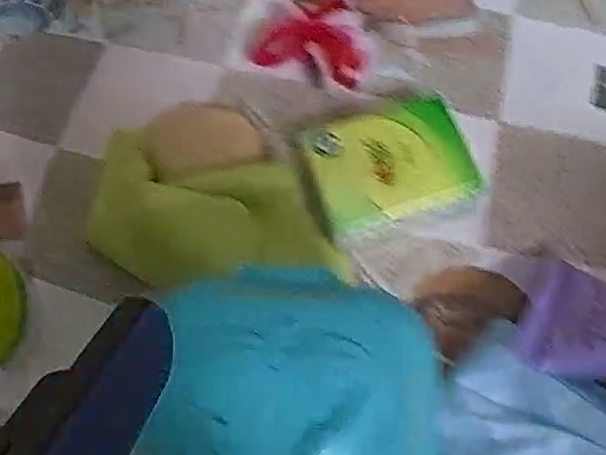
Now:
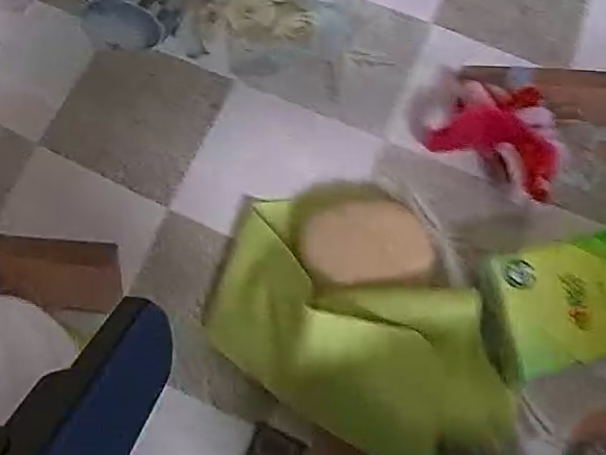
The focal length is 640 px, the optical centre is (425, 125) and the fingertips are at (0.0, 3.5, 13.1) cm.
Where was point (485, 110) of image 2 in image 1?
[298, 23]
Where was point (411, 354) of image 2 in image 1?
[231, 218]
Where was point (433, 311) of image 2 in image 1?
[249, 182]
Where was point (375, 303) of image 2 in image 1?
[199, 181]
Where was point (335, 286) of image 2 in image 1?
[170, 175]
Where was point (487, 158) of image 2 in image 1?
[304, 61]
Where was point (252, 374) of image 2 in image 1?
[118, 262]
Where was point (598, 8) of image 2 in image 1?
out of view
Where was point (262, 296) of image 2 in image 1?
[124, 199]
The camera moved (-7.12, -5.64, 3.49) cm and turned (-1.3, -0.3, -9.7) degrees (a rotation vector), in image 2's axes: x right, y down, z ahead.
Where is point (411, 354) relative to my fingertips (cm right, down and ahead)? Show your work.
In image 1: (231, 218)
Lens distortion: small
With the camera's turn undone = (231, 218) rotated by (1.3, 0.3, 9.7) degrees = (223, 170)
Disparity in x = 223 - 411 = -188 px
Pixels from centre = 223 - 425 = -202 px
Depth = (focal length · move right - pixels from centre · move ahead) / disparity = (640 · (-7.12) - (-202) · 3.49) / (-188) = (-4556.8 - (-704.98)) / (-188) = -3851.82 / (-188) = 20.5 cm
Right of the camera ≈ -0.5 cm
Down from the camera ≈ 7.7 cm
From the fingertips = (right, down, depth) - fingertips = (-0.5, 7.7, 20.5) - (0.0, 3.5, 13.1) = (-0.5, 4.2, 7.4) cm
Would the fingertips close on that exact spot? no
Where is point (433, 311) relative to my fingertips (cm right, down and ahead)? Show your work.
In image 1: (249, 182)
Lens distortion: small
With the camera's turn undone = (249, 182) rotated by (1.3, 0.3, 9.7) degrees = (247, 137)
Disparity in x = 247 - 433 = -186 px
Pixels from centre = 247 - 425 = -178 px
Depth = (focal length · move right - pixels from centre · move ahead) / disparity = (640 · (-7.12) - (-178) · 3.49) / (-186) = (-4556.8 - (-621.22)) / (-186) = -3935.58 / (-186) = 21.2 cm
Right of the camera ≈ 0.3 cm
Down from the camera ≈ 6.4 cm
From the fingertips = (right, down, depth) - fingertips = (0.3, 6.4, 21.2) - (0.0, 3.5, 13.1) = (0.3, 2.9, 8.1) cm
Would the fingertips close on that exact spot? no
